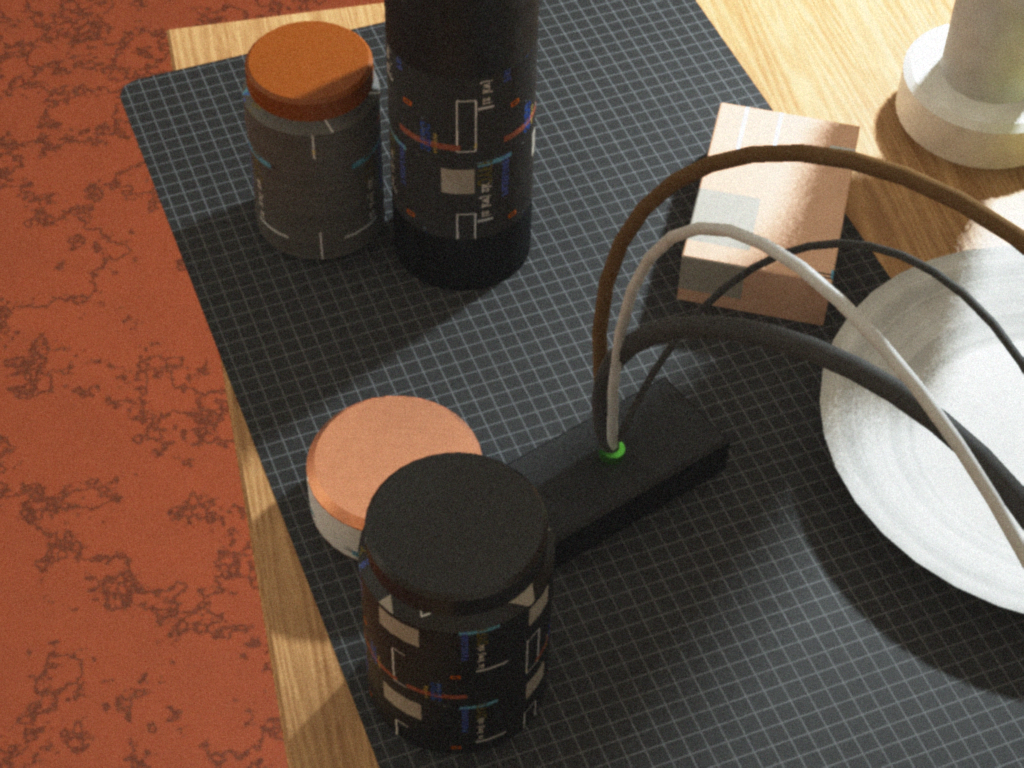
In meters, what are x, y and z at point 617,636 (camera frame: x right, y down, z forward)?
(0.050, 0.119, 0.919)

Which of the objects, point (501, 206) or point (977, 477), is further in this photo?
point (501, 206)

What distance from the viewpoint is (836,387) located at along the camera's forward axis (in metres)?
0.993

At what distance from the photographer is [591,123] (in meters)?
1.149

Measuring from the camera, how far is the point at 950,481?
3.205ft

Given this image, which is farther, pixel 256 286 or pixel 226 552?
pixel 226 552

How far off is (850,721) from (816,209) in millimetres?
299

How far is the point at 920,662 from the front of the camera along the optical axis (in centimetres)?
91.3

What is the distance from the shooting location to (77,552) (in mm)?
1917

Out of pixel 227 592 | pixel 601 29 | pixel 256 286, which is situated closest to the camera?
pixel 256 286

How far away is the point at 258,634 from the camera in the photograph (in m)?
1.859

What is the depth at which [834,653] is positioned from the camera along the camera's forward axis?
0.915 metres

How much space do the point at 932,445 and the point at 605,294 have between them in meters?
0.203

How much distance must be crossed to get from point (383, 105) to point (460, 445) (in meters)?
0.291

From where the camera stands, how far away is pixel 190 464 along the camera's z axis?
199.0 cm

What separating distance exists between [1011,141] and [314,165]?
398 mm

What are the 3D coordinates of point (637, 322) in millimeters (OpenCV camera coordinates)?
(67, -33, 1048)
